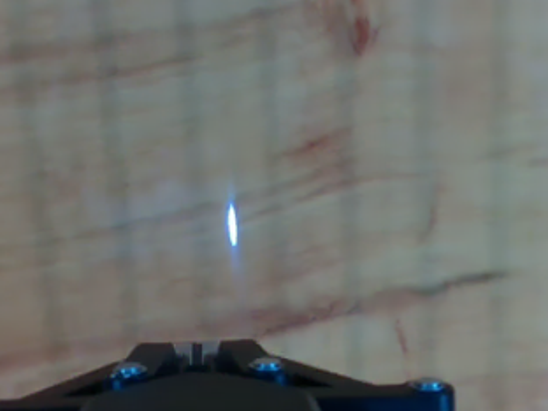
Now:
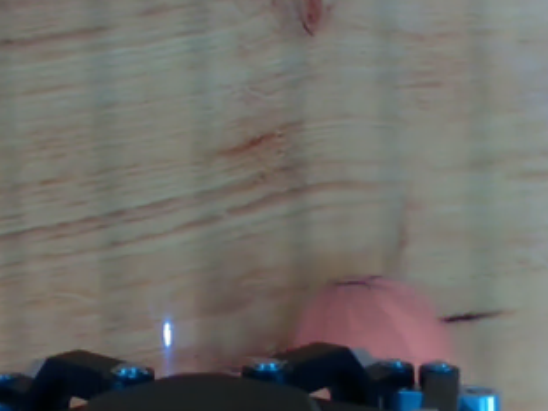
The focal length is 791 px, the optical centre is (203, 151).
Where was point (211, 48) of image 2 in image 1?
[278, 69]
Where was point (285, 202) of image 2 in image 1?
[339, 191]
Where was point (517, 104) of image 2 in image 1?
[532, 104]
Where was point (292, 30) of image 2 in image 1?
[344, 51]
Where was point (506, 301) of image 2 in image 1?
[516, 262]
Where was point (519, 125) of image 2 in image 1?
[533, 121]
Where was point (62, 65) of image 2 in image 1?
[158, 89]
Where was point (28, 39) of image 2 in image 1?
[130, 69]
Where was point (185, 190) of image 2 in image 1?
[259, 184]
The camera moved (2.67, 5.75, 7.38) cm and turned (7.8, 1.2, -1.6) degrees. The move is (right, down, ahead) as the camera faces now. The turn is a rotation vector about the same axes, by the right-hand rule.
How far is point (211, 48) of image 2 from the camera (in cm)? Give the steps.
Same point in image 1: (278, 69)
Lens distortion: small
Without the rotation = (278, 69) rotated by (-7.8, -1.2, 1.6) degrees = (262, 179)
Disparity in y = 179 − 48 = 131 px
Pixels from centre = 179 − 151 = 28 px
Depth = (focal length × move down − pixels from centre × move ahead) ÷ disparity = (791 × 5.75 − 28 × 7.38) ÷ 131 = (4548.25 − 206.64) ÷ 131 = 4341.61 ÷ 131 = 33.1 cm
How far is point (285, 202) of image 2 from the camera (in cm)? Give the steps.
Same point in image 1: (339, 191)
Lens distortion: small
Without the rotation = (339, 191) rotated by (-7.8, -1.2, 1.6) degrees = (321, 304)
Disparity in y = 304 − 202 = 102 px
Pixels from centre = 304 − 151 = 153 px
Depth = (focal length × move down − pixels from centre × move ahead) ÷ disparity = (791 × 5.75 − 153 × 7.38) ÷ 102 = (4548.25 − 1129.14) ÷ 102 = 3419.11 ÷ 102 = 33.5 cm
